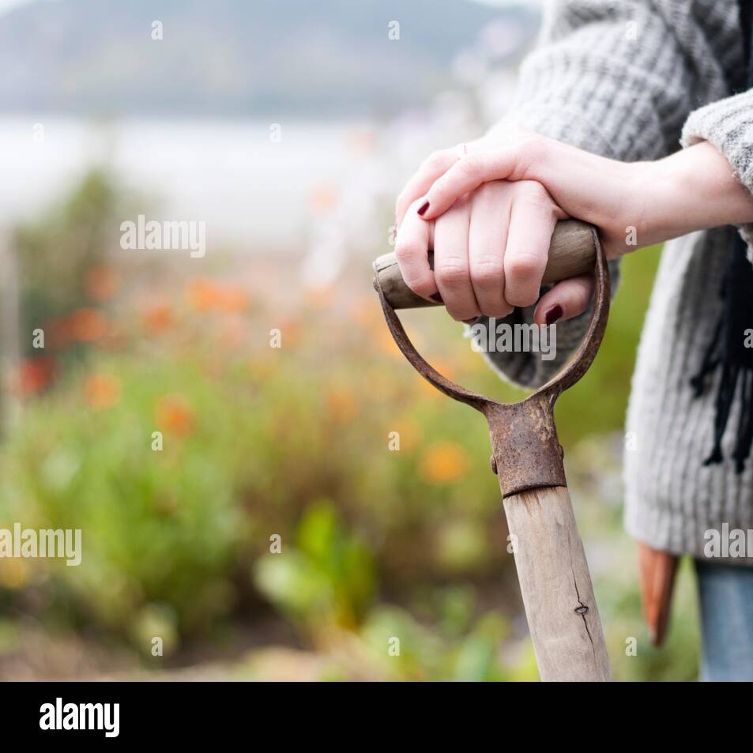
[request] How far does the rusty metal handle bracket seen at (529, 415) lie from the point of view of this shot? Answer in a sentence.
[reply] From where the picture was taken, the rusty metal handle bracket seen at (529, 415) is about 72.2 cm away.
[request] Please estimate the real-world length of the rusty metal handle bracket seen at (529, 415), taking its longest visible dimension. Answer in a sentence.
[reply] End to end, the rusty metal handle bracket seen at (529, 415) spans about 14.0 cm.
